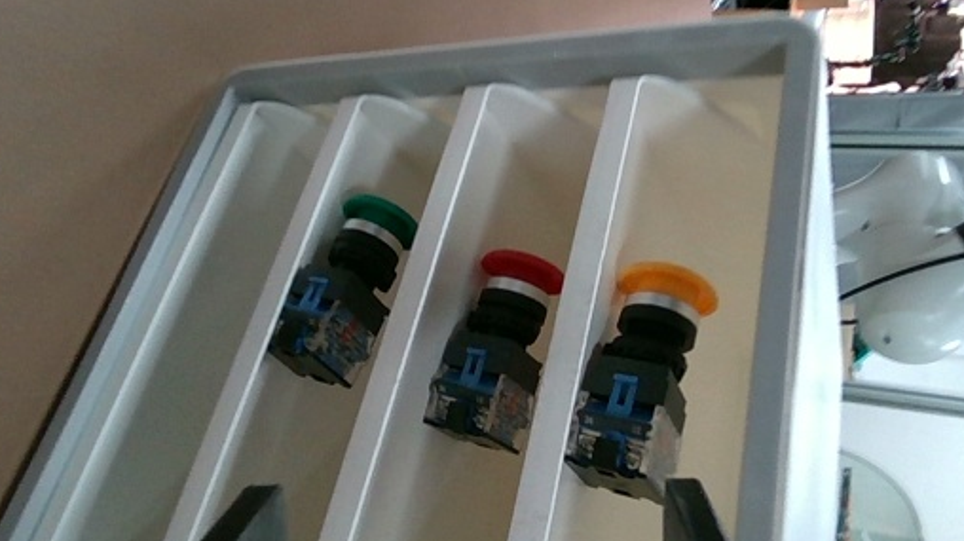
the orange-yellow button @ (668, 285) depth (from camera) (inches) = 10
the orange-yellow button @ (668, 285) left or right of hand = right
